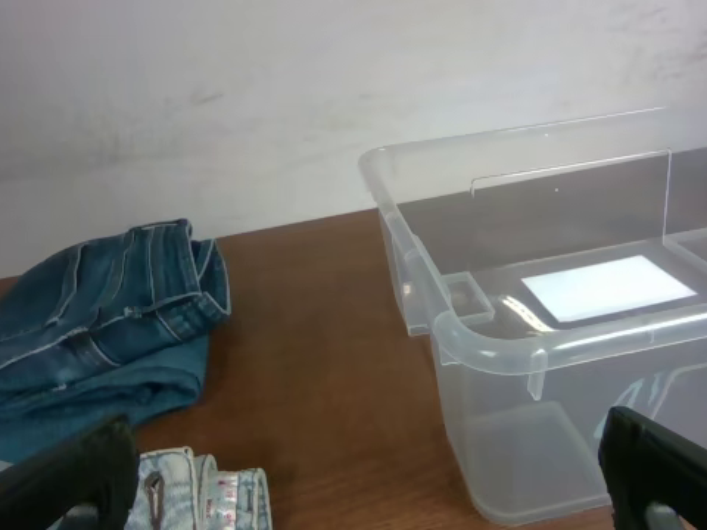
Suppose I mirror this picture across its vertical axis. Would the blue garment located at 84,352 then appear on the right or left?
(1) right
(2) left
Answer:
(1)
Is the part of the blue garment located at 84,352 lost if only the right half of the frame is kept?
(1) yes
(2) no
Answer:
(1)
